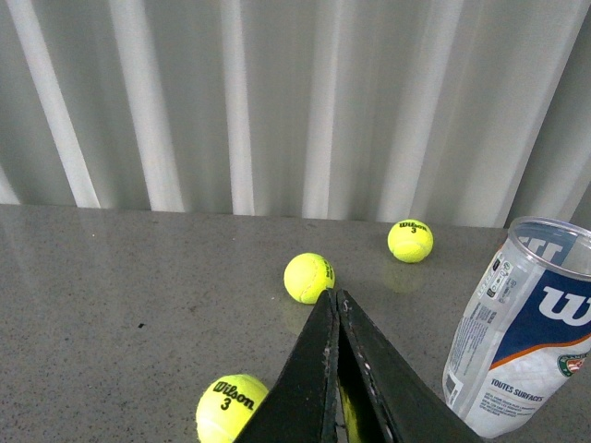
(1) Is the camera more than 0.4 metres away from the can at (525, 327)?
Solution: no
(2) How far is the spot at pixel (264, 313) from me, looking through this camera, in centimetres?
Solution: Roughly 47.7 centimetres from the viewpoint.
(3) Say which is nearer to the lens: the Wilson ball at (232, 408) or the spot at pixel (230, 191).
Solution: That would be the Wilson ball at (232, 408).
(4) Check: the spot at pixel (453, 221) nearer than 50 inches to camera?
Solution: yes
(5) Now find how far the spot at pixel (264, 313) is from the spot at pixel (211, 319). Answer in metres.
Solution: About 0.068 metres apart.
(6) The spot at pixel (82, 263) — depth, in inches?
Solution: 21.4 inches from the camera.
